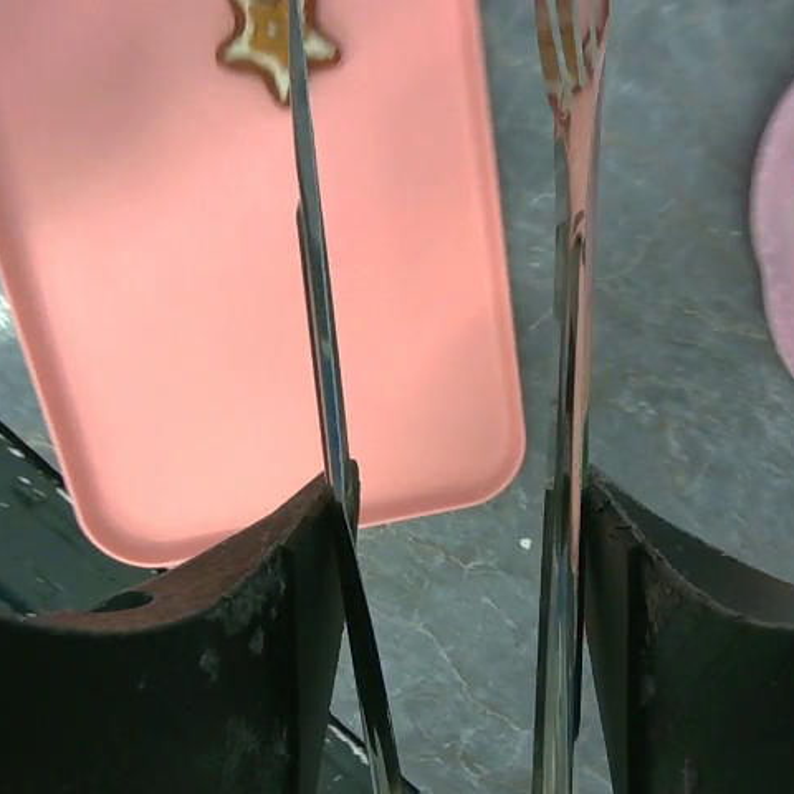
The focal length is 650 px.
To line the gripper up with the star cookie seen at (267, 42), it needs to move eight centimetres left.
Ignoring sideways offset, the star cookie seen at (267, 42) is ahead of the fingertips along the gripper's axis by twenty-one centimetres.
